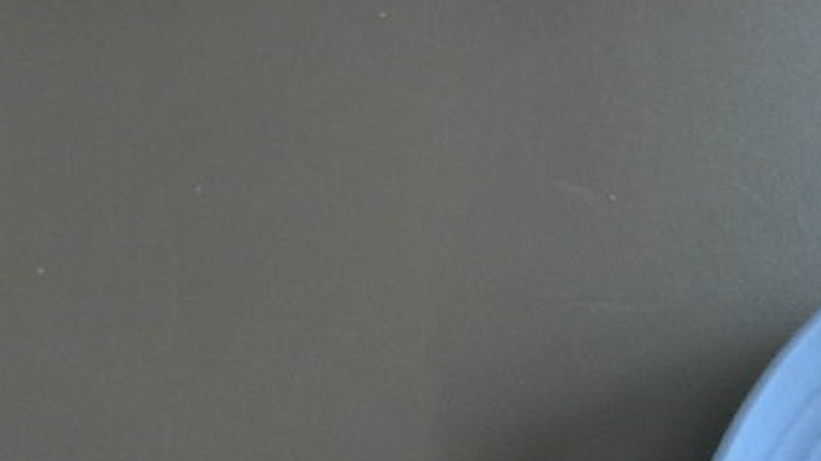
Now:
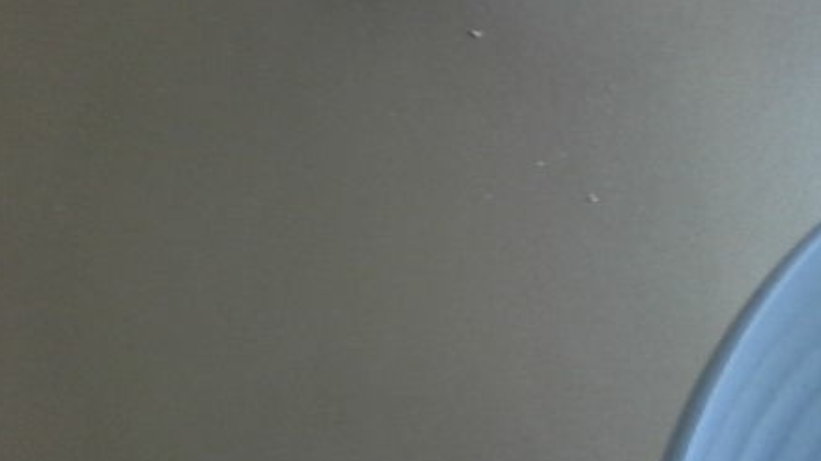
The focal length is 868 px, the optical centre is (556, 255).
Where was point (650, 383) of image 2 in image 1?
out of view
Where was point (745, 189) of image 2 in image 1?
out of view
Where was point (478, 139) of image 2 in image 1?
out of view
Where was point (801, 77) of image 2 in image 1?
out of view
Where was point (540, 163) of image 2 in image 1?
out of view
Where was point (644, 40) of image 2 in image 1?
out of view
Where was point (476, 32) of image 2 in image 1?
out of view
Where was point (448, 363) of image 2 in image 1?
out of view
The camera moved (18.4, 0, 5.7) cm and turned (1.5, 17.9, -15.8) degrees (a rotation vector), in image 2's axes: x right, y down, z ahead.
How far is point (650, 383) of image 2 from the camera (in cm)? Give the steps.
Match in image 1: out of view, so can't triangulate
Depth by eye ≈ 30.9 cm
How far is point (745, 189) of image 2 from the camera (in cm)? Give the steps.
Match in image 1: out of view, so can't triangulate
Depth by eye ≈ 34.0 cm
